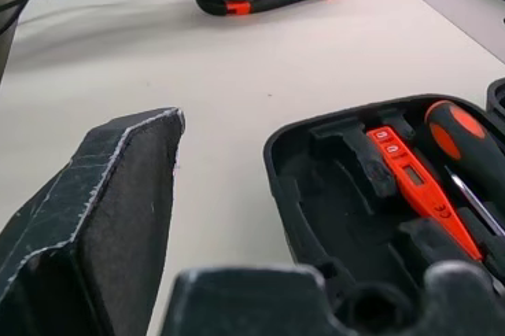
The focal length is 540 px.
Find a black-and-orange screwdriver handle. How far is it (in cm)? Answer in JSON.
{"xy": [479, 161], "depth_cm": 29.5}
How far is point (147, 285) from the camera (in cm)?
7.7
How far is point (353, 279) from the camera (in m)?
0.243
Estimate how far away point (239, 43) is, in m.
0.470
